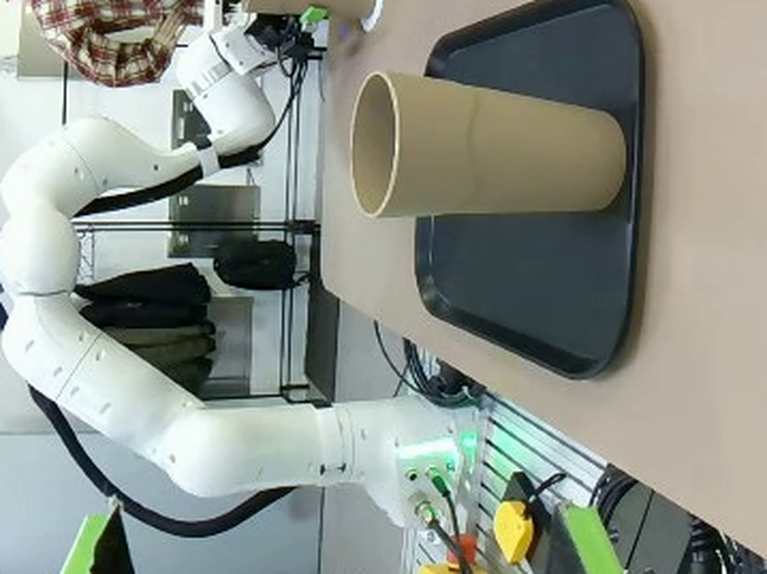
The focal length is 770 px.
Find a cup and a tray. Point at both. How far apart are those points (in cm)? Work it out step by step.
Cup: at (436, 148), depth ~ 40.7 cm
Tray: at (537, 282), depth ~ 56.4 cm
Offset across the image ~ 12.0 cm
Depth offset = 56.4 - 40.7 = 15.7 cm
Total distance = sqrt(offset across the image**2 + depth offset**2) = sqrt(12.0**2 + 15.7**2) = 19.8 cm
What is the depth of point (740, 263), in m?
0.363
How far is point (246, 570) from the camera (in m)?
4.425
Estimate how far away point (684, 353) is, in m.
0.407
